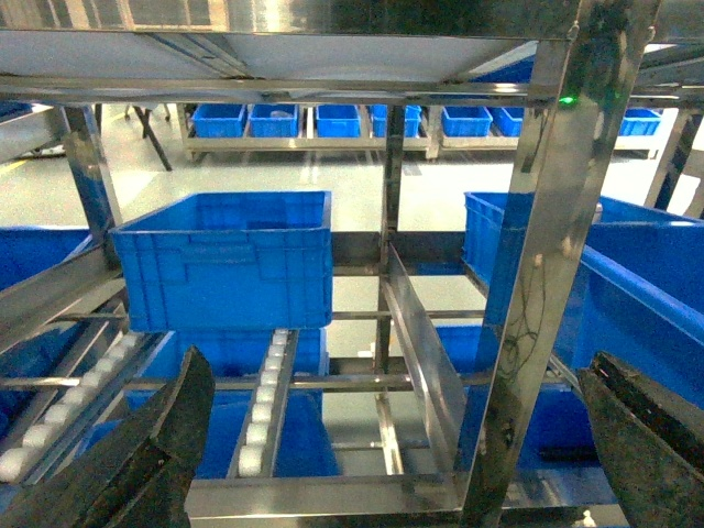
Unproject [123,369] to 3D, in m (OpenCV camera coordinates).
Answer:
(-0.337, 0.134, 0.628)

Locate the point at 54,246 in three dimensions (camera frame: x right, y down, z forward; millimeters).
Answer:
(-781, -71, 1126)

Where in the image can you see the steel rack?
[545, 276]

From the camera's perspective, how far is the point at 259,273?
0.66 meters

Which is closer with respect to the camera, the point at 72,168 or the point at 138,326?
the point at 138,326

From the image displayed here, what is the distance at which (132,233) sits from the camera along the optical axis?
0.63m

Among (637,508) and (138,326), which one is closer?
(637,508)

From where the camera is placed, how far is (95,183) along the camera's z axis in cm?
93.8

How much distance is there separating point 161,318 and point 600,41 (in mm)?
652

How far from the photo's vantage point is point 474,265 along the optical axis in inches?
39.87

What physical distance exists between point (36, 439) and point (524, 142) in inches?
21.59

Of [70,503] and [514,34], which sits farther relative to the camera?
[514,34]

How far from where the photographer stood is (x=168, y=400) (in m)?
0.08

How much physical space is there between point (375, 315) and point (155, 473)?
2.713 feet

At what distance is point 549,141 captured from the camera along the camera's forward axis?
0.23m

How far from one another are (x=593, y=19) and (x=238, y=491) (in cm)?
44.4

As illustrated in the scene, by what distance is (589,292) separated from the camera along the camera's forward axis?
52.1 cm

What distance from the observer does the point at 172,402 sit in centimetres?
8.0
